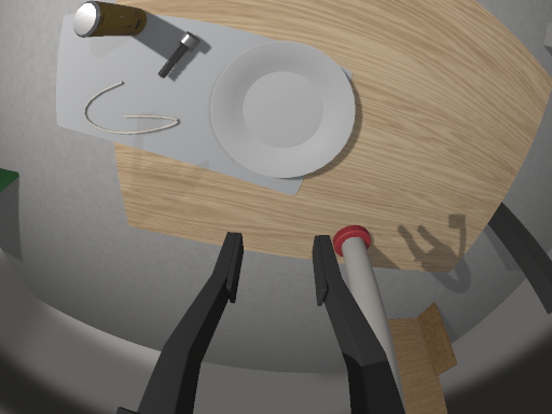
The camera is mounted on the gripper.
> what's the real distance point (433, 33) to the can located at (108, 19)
19.9 inches
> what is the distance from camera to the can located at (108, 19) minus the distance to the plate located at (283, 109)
-7.3 inches
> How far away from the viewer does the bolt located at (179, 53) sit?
11.8 inches
